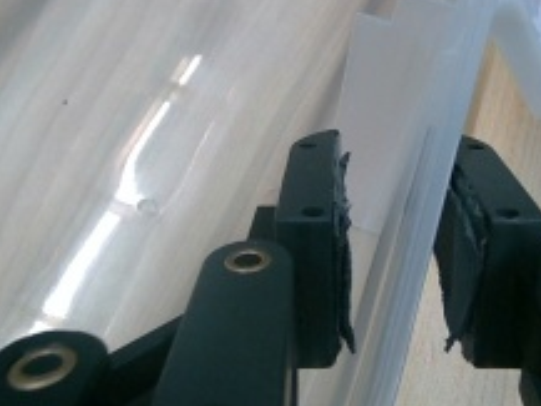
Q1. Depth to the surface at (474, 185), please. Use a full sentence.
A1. From the lens, the surface at (474, 185) is about 9 centimetres away.

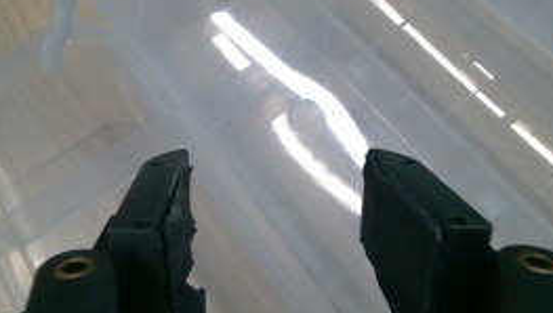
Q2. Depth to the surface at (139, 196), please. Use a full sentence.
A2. From the lens, the surface at (139, 196) is about 8 centimetres away.

